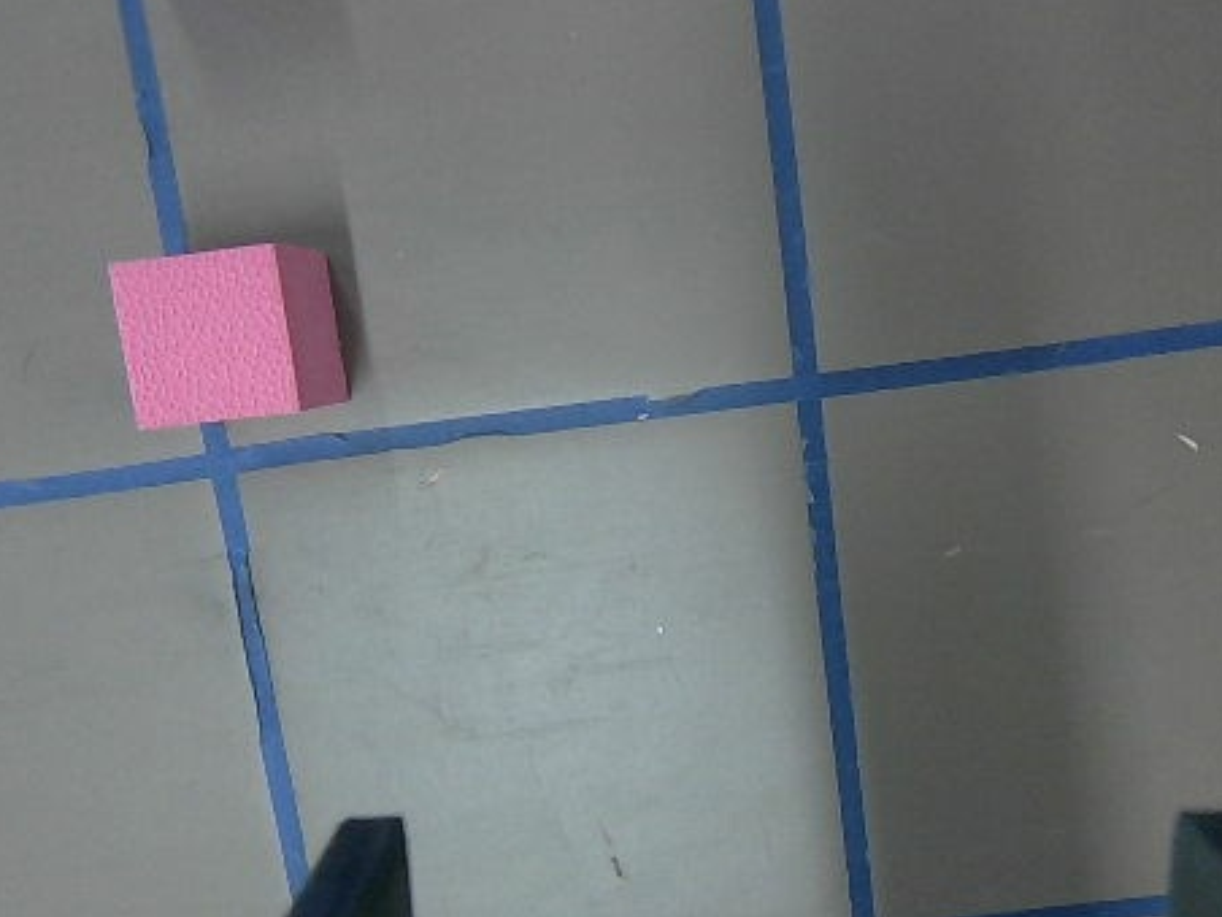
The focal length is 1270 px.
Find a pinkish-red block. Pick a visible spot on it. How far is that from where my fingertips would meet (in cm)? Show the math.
Where the fingertips would meet: at (789, 833), depth ≈ 15.9 cm
Pinkish-red block: at (228, 334), depth ≈ 44.3 cm
Ahead = object depth − fingertip depth = 44.3 − 15.9 = 28.4 cm
Right of the fingertips ≈ -17.6 cm
Down from the fingertips ≈ -10.6 cm
Total distance = √(ahead² + right² + down²) = √(28.4² + (-17.6)² + (-10.6)²) = 35.1 cm
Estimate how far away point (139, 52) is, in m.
0.485
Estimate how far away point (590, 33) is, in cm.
48.0
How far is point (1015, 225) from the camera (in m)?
0.489
